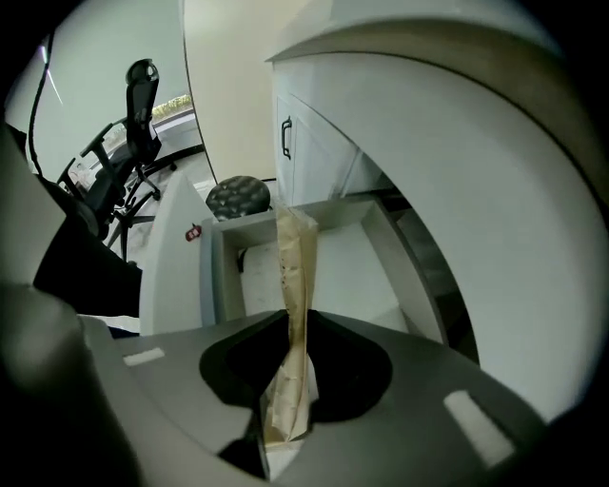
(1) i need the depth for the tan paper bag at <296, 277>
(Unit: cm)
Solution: 9.8 cm
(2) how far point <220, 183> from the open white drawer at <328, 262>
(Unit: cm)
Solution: 81.0 cm
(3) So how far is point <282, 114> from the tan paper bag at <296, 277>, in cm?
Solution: 56.0 cm
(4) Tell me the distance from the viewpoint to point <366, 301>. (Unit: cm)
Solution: 17.9 cm
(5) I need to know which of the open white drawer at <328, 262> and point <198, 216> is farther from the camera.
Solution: the open white drawer at <328, 262>
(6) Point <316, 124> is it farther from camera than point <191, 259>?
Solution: yes
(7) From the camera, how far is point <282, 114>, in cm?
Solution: 40.1 cm
